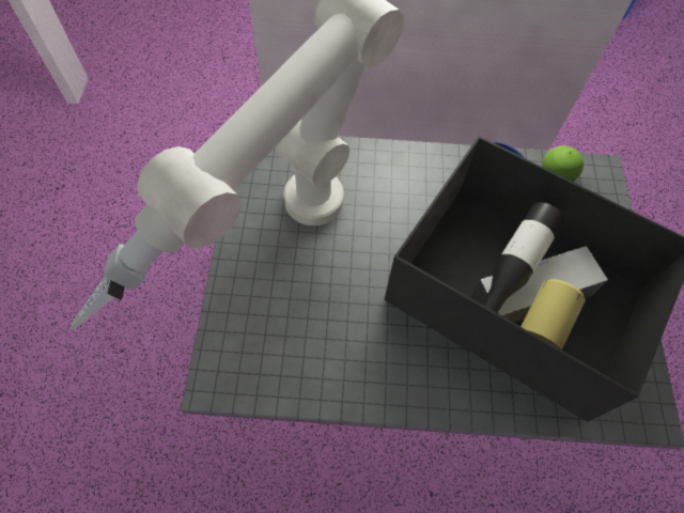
Q1. What is the direct line distance between the spot at pixel x=654, y=207 and the jar at x=554, y=312? [cm] No need to be exact.
A1. about 166 cm

Q2. What is the direct line distance between the spot at pixel x=504, y=50 and the bottle at x=523, y=253? [cm] No need to be exact.
A2. about 68 cm

Q3. What is the direct line distance between the spot at pixel x=594, y=298 and the spot at pixel x=568, y=497? [cm] No need to be exact.
A3. about 97 cm

Q4. What is the direct line distance between the spot at pixel x=450, y=195 and the spot at pixel x=109, y=335? [cm] No need to be exact.
A4. about 138 cm

